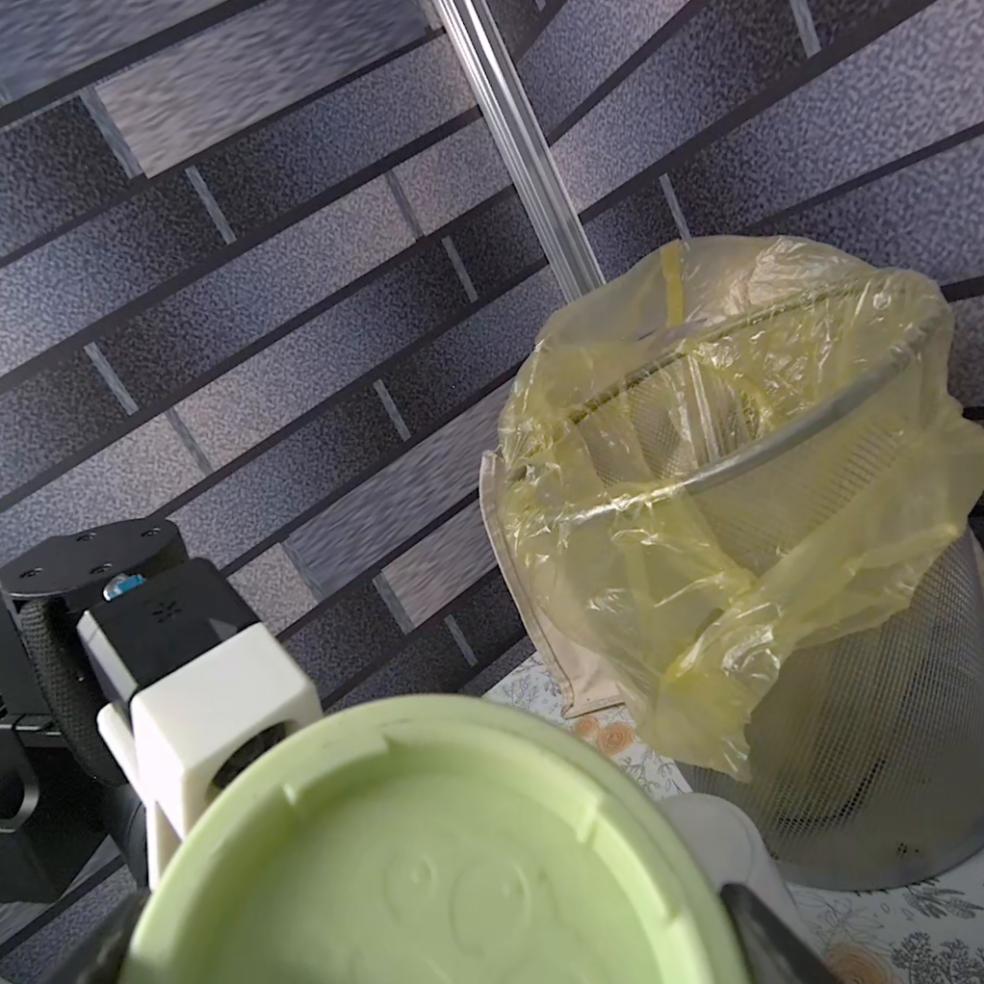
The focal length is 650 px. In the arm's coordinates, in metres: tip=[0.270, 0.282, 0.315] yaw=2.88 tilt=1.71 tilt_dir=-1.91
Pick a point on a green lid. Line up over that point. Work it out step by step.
Green lid: pixel (435, 939)
Going straight down, the gripper lands at: (432, 925)
Offset right in the image ~ 0.004 m
Offset up in the image ~ -0.010 m
Image right, in the arm's axes = (cos(yaw), sin(yaw)) = (cos(2.88), sin(2.88)) = (-0.966, 0.259)
Image up, in the arm's axes = (-sin(yaw), cos(yaw)) = (-0.259, -0.966)
Move = offset right * image right + offset up * image up = 0.004 * (-0.966, 0.259) + (-0.010) * (-0.259, -0.966) = (-0.001, 0.011) m
New position = tip + move = (0.270, 0.282) + (-0.001, 0.011) = (0.269, 0.293) m
Length of the move = sqrt((-0.001)**2 + 0.011**2) = 0.011 m
Lined up to begin with (within 0.02 m)? 0.011 < 0.02, so yes
